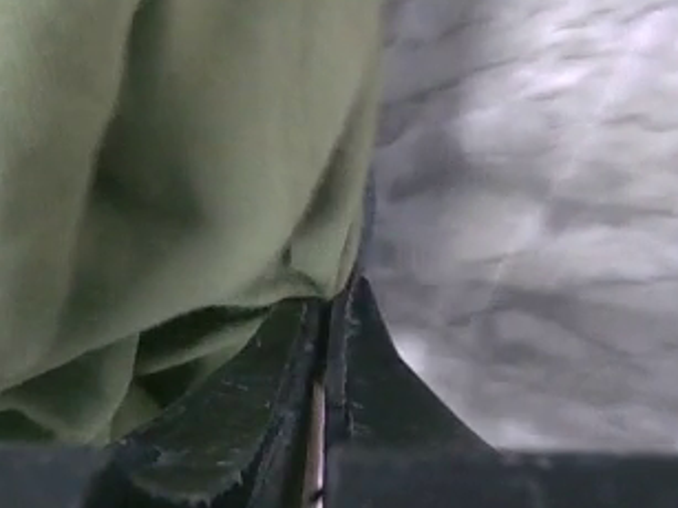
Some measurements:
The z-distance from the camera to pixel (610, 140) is 5.3 in.
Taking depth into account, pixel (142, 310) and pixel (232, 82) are 1.5 in apart.
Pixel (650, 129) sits 5.2 in from the camera.
